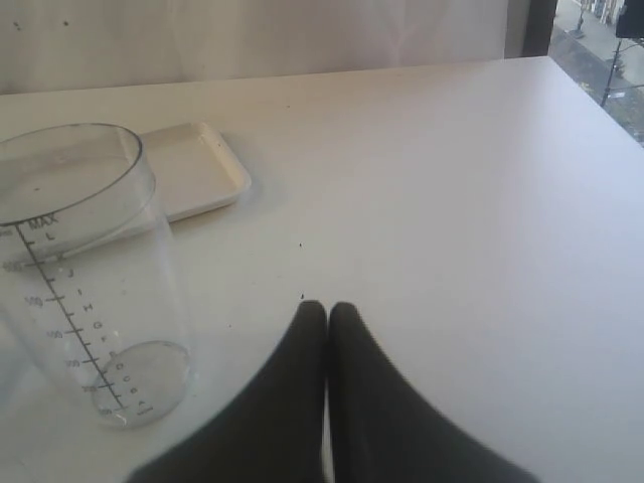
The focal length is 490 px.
How far apart are the fingertips and the measuring cup near (93, 304)? Report lengths in mm. Digits only.
138

How far does the TCP still need to travel forward to reach the level of the white tray near (202, 176)? Report lengths in mm. Digits only.
391

Is the white tray near (202, 176) to the gripper's left or to its right?
left

